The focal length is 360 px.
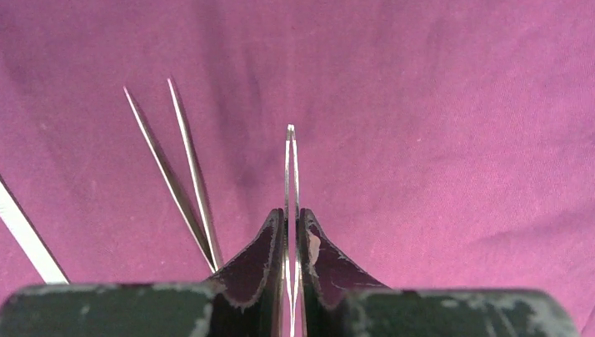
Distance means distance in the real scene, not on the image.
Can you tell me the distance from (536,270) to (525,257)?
0.060 feet

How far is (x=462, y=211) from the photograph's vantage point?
194 millimetres

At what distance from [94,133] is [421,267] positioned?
0.186 m

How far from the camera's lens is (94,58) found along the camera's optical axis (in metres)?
0.134

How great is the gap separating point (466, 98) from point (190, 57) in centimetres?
11.9

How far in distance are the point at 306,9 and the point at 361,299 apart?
0.405 feet

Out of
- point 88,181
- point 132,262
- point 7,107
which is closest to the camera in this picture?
point 7,107

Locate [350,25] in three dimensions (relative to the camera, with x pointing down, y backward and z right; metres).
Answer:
(-0.055, -0.139, 0.020)

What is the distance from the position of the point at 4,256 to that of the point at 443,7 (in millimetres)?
230

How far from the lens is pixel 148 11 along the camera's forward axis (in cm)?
12.8

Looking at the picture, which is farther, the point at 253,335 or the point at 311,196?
the point at 311,196

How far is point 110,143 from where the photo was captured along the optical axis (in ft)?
0.497

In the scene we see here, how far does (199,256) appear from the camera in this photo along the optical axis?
18.9 centimetres

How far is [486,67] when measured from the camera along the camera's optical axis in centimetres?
15.4

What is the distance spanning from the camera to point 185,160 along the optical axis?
160mm

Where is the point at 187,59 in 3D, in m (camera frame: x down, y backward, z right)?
(-0.042, -0.138, -0.042)

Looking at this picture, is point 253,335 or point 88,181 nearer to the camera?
point 253,335

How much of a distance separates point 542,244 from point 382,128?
5.40 inches

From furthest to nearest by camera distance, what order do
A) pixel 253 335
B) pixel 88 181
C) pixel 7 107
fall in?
pixel 88 181 > pixel 7 107 > pixel 253 335

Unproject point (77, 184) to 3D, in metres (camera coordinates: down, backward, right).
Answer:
(0.007, -0.159, -0.099)

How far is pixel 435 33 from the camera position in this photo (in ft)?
0.473

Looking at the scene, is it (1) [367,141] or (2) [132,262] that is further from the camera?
(2) [132,262]

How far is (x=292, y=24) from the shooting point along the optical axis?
0.447 ft
